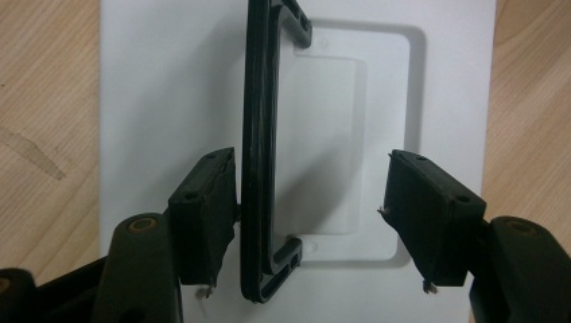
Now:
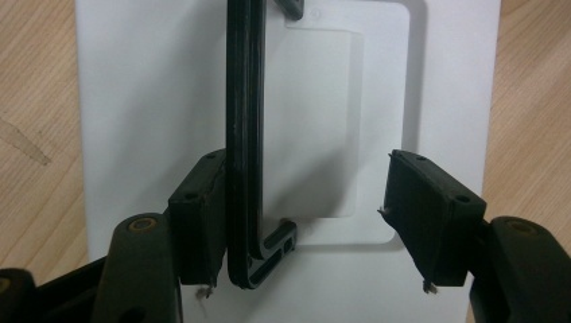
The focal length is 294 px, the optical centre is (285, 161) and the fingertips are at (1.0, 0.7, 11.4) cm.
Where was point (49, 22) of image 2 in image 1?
[71, 45]
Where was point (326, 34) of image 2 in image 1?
[332, 61]
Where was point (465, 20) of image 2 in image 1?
[461, 50]
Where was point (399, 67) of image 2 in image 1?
[400, 92]
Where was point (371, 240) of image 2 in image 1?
[373, 257]
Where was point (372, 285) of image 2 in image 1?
[374, 301]
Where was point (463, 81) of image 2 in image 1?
[460, 106]
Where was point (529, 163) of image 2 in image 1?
[524, 184]
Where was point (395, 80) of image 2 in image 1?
[396, 103]
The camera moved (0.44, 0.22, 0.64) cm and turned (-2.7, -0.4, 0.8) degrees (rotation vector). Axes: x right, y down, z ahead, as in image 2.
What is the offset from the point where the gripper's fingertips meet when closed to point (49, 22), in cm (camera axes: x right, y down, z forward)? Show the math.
Match in image 1: (71, 45)
Lens distortion: small
Without the rotation = (71, 45) rotated by (2.7, 0.4, -0.8) degrees = (68, 32)
Parallax in x = 68 − 49 = 19 px
Pixels from centre = 68 − 285 = -217 px
Depth = (focal length × move right − pixels from centre × move ahead) ÷ parallax = (294 × 0.44 − (-217) × 0.64) ÷ 19 = (129.36 − (-138.88)) ÷ 19 = 268.24 ÷ 19 = 14.1 cm
Right of the camera ≈ -11.5 cm
Down from the camera ≈ -6.8 cm
Offset = (right, down, depth) − fingertips = (-11.5, -6.8, 14.1) − (1.0, 0.7, 11.4) = (-12.5, -7.5, 2.7) cm
Between the fingers? no
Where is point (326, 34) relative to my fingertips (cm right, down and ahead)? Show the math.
Match in image 1: (332, 61)
Lens distortion: small, but the parallax is too slight for a reliable depth
Estimated depth ≈ 12.8 cm
Right of the camera = (x − centre x) × depth ÷ focal length = (326 − 285) × 12.8 ÷ 294 = 1.8 cm
Down from the camera = (y − centre y) × depth ÷ focal length = (34 − 161) × 12.8 ÷ 294 = -5.5 cm
Offset = (right, down, depth) − fingertips = (1.8, -5.5, 12.8) − (1.0, 0.7, 11.4) = (0.8, -6.2, 1.4) cm
Between the fingers? no
